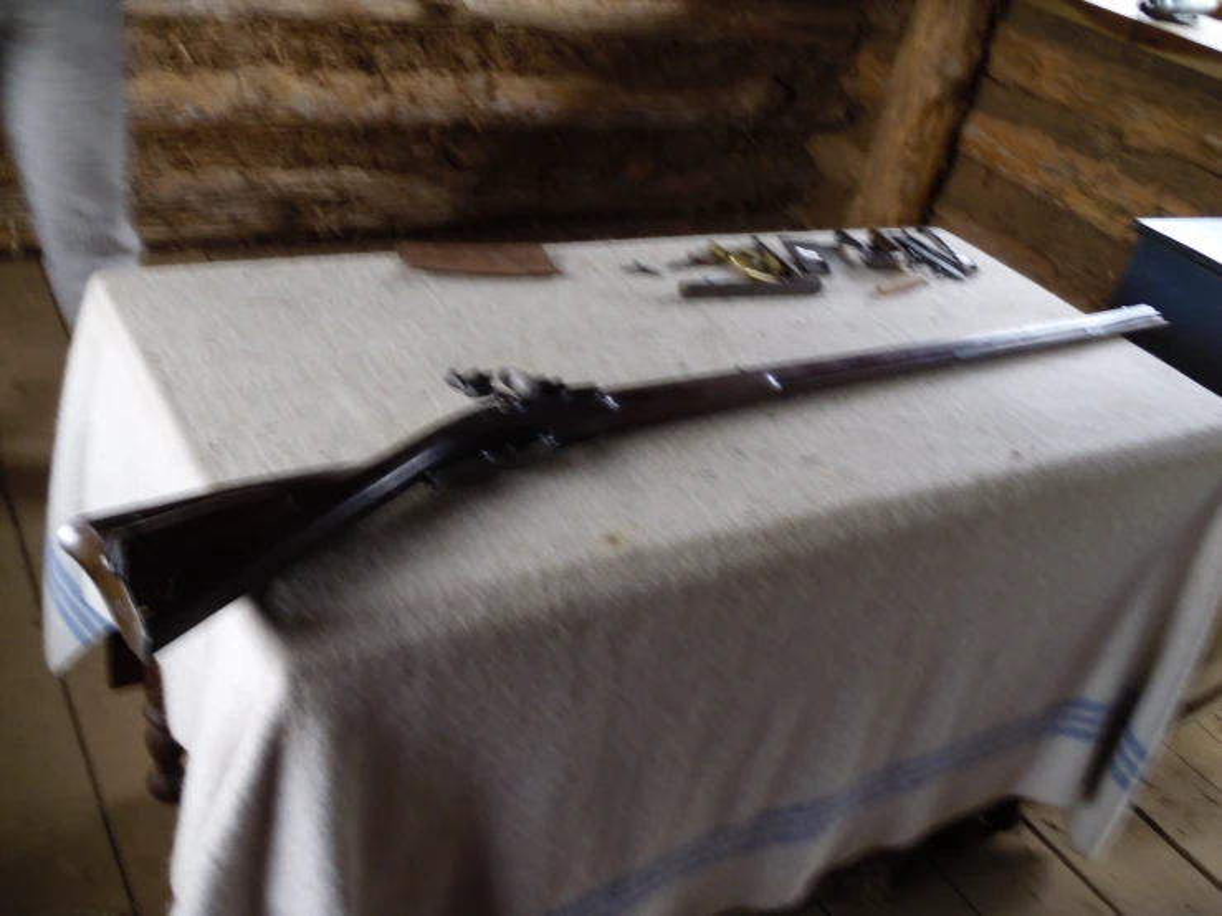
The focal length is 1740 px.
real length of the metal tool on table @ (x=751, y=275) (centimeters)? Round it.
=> Roughly 20 cm at its longest.
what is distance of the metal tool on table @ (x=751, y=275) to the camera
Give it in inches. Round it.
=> 99 in from the camera.
